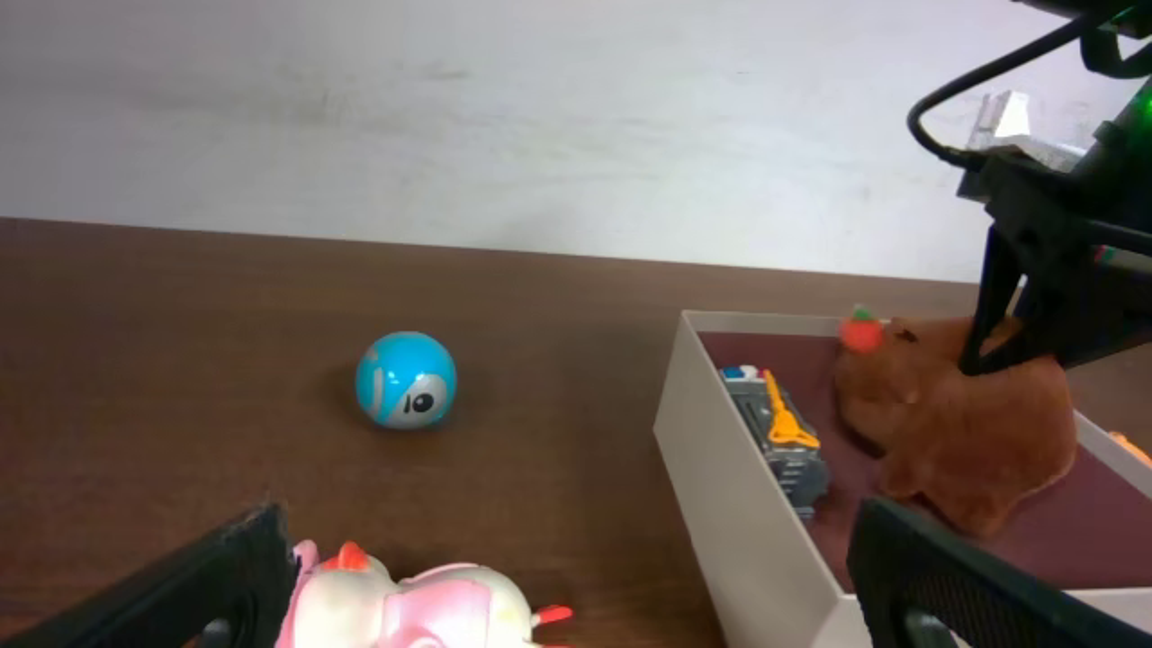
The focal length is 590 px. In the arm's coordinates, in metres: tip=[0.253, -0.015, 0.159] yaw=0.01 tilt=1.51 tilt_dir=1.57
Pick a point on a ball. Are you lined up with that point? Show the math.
Ball: at (405, 382)
Where the gripper would land, going straight down: below the picture
Gap right in the picture ≈ -0.081 m
Gap up in the picture ≈ 0.205 m
Picture right, in the arm's axes = (cos(yaw), sin(yaw)) = (cos(0.01), sin(0.01)) = (1.000, 0.010)
Picture up, in the arm's axes = (-sin(yaw), cos(yaw)) = (-0.010, 1.000)
Move = gap right × picture right + gap up × picture up = -0.081 × (1.000, 0.010) + 0.205 × (-0.010, 1.000) = (-0.083, 0.204) m
Goal = tip + move = (0.253, -0.015) + (-0.083, 0.204) = (0.170, 0.189) m
Distance to move = √((-0.083)² + 0.204²) = 0.220 m
Lined up (within 0.02 m)? 0.220 ≥ 0.02, so no
